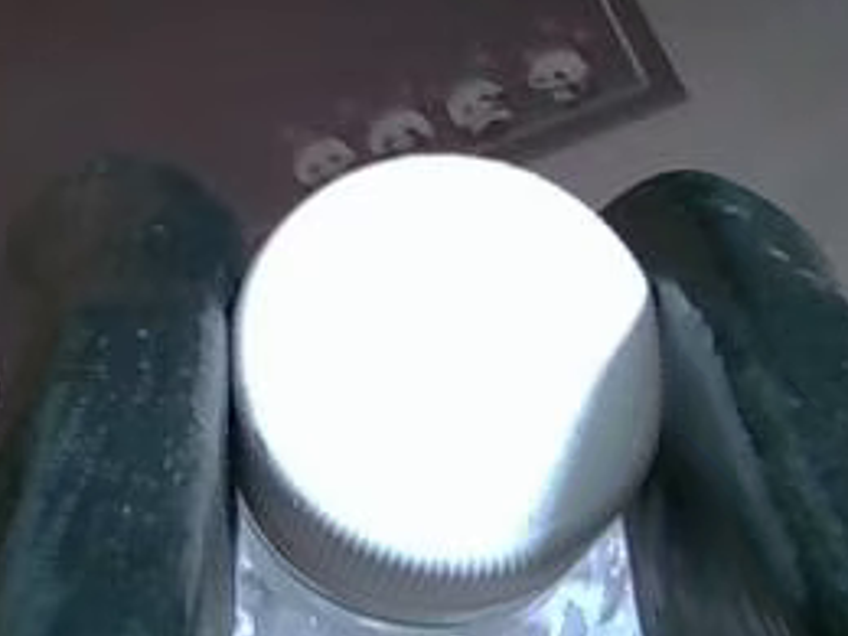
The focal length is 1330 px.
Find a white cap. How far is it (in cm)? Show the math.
Position in the image: (445, 344)
Edges: (448, 158), (448, 618)
Size in the image = 618 − 158 = 460 px
Physical size ≈ 2.9 cm
Distance = focal length × physical size ÷ size in the image = 1330 × 2.9 ÷ 460 = 8.4 cm
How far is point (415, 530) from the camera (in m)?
0.07
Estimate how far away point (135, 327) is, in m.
0.07
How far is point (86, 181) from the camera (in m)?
0.10
